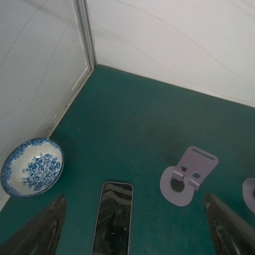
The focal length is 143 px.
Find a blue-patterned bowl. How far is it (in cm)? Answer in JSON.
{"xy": [33, 167], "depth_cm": 33.9}
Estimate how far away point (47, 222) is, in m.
0.08
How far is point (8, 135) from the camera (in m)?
0.32
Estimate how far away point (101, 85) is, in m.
0.50
